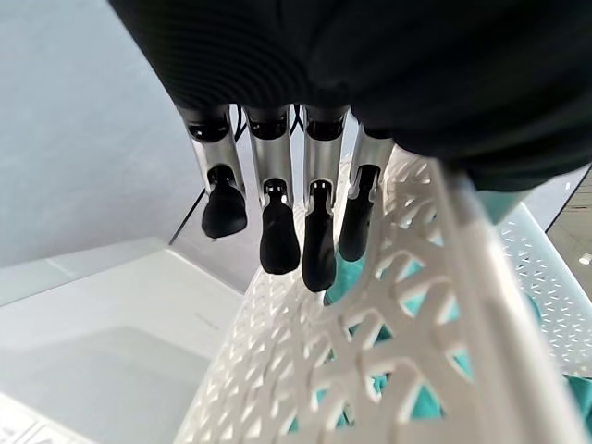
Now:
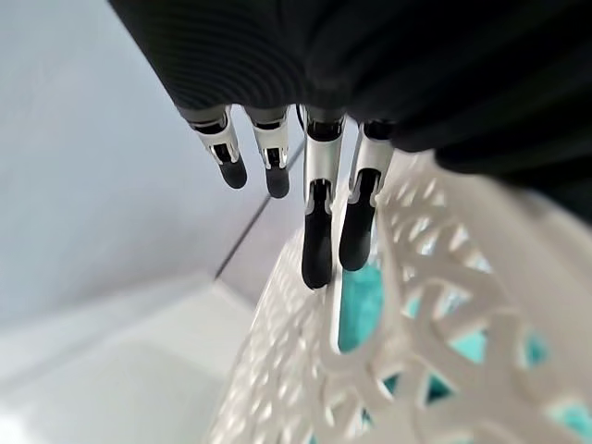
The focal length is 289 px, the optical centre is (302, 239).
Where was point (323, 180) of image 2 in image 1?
on the gripper
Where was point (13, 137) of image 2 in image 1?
out of view
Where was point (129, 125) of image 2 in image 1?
[60, 70]
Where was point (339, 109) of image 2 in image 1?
on the gripper
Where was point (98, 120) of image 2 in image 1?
[26, 65]
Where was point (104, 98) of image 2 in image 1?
[30, 39]
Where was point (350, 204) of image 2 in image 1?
on the gripper
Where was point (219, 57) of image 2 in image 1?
on the gripper
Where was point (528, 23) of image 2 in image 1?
on the gripper
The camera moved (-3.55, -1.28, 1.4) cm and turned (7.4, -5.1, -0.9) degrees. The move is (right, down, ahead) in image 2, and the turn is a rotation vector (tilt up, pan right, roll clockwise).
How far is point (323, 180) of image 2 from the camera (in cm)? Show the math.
Match in image 1: it moves with the camera, so can't triangulate
Depth by eye: about 12.1 cm
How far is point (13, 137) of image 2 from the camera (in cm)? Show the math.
Match in image 1: out of view, so can't triangulate
Depth by eye: about 52.2 cm
